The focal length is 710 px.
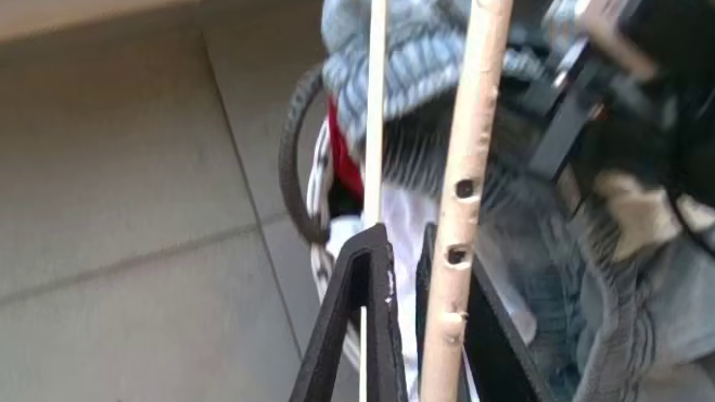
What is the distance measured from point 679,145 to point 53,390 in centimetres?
69.3

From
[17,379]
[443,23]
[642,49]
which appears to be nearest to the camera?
[642,49]

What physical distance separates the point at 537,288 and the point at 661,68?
0.20 m

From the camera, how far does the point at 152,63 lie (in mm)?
835

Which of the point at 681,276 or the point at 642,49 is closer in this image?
the point at 642,49

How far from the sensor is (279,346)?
81.2 centimetres

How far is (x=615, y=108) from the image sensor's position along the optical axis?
0.937 feet

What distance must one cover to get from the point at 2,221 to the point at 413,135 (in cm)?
57.2

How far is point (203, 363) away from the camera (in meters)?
0.79

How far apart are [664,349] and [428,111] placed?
216mm

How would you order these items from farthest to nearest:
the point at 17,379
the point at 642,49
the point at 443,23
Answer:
the point at 17,379 > the point at 443,23 > the point at 642,49

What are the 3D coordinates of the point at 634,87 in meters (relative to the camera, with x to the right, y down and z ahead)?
(0.105, -0.043, 0.277)

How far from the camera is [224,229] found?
0.82 m

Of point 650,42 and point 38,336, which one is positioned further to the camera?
point 38,336

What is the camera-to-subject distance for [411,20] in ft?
1.26

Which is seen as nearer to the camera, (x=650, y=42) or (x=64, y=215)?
(x=650, y=42)

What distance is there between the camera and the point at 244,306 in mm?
811

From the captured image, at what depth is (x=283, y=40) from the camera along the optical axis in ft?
2.87

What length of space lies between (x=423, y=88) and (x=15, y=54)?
0.58 m

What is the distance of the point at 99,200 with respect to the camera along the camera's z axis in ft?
2.62

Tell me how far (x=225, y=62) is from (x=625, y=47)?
65.0 cm

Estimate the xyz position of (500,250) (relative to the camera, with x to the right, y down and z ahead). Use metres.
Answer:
(0.090, 0.032, 0.447)

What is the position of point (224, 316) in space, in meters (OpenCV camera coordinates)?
(-0.154, 0.134, 0.804)
